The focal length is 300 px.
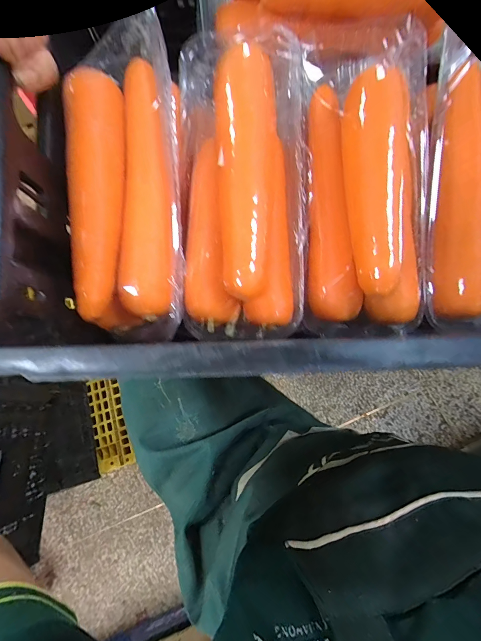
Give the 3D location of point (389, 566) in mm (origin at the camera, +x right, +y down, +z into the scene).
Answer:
(92, 152, 187)

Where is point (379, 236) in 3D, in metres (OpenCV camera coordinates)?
(0.095, -0.058, 0.208)

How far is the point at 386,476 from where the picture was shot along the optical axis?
250mm

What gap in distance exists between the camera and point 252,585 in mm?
177

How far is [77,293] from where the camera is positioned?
203 millimetres

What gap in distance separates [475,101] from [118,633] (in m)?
1.68

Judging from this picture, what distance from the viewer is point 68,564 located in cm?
119.4

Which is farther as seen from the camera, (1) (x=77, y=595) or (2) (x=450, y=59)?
(1) (x=77, y=595)

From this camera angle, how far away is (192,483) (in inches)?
17.62

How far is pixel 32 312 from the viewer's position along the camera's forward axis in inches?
6.78

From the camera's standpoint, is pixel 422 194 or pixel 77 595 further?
pixel 77 595

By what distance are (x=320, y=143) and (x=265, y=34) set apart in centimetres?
9.0

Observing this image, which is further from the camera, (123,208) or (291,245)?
(291,245)

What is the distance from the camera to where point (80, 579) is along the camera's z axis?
1.18m

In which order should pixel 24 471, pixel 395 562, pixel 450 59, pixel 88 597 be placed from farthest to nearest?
pixel 88 597, pixel 24 471, pixel 450 59, pixel 395 562

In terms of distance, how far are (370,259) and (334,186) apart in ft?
0.21

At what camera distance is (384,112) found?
0.659 feet

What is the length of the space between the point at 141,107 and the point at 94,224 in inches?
3.52

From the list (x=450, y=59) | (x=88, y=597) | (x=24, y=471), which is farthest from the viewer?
(x=88, y=597)

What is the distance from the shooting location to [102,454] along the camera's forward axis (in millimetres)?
1212

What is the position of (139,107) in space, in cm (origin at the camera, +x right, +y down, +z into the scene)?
(-7.1, -14.9, 21.2)

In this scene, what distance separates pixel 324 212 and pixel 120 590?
155.3 cm

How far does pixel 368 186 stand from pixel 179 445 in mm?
427
